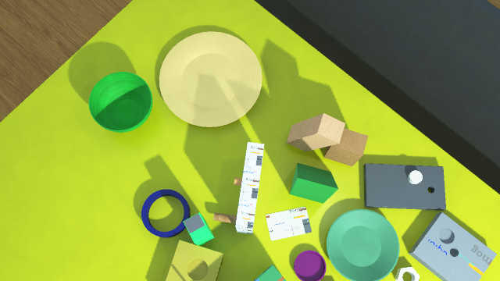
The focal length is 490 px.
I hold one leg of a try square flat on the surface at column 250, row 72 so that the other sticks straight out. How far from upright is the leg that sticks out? About 11 degrees
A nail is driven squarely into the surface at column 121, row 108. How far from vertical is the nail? About 1 degree
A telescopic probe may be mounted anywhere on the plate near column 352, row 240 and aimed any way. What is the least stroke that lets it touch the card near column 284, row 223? About 3.7 cm
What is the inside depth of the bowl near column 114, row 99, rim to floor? About 6.2 cm
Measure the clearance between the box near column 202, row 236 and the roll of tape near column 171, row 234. About 0.6 cm
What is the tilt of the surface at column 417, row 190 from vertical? About 90 degrees
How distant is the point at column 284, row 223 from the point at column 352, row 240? About 14.2 cm
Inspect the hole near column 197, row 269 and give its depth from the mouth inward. About 1.1 cm
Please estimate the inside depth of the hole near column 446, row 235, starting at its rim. About 0.8 cm
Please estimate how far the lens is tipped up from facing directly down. About 15 degrees
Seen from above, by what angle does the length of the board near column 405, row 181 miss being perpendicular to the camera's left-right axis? About 88 degrees
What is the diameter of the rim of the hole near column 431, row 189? About 1.4 cm
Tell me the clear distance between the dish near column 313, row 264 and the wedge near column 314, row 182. About 10.0 cm
